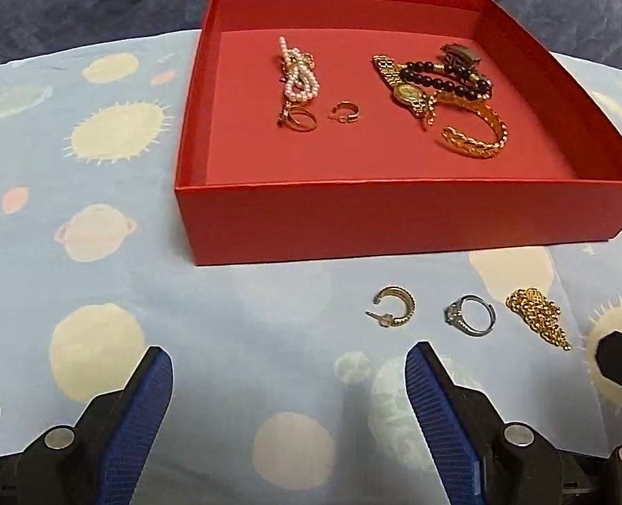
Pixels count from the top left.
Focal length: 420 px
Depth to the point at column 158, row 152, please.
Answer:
22.4 centimetres
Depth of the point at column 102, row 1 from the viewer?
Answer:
62.1 centimetres
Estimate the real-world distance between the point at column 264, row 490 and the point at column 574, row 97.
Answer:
28.4 centimetres
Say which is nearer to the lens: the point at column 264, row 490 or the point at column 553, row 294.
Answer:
the point at column 264, row 490
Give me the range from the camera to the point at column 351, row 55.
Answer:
29.9 centimetres
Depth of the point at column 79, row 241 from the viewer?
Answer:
18.5 centimetres
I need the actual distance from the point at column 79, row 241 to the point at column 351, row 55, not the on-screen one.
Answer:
23.7 centimetres
